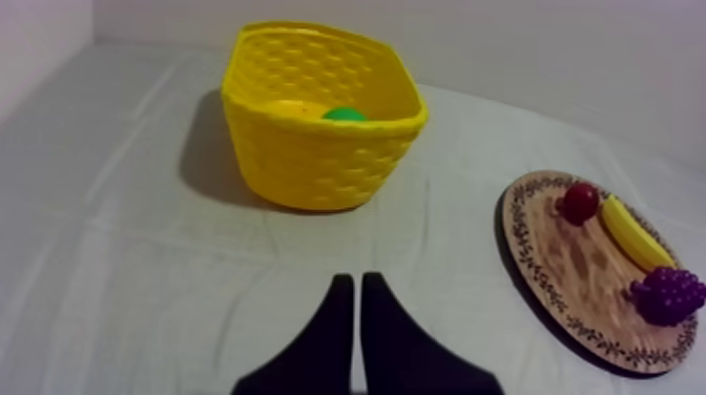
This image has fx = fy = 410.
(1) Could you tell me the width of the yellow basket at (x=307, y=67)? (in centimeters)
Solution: I'd estimate 17.0 centimeters.
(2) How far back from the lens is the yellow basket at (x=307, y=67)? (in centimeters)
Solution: The camera is 51.4 centimeters from the yellow basket at (x=307, y=67).
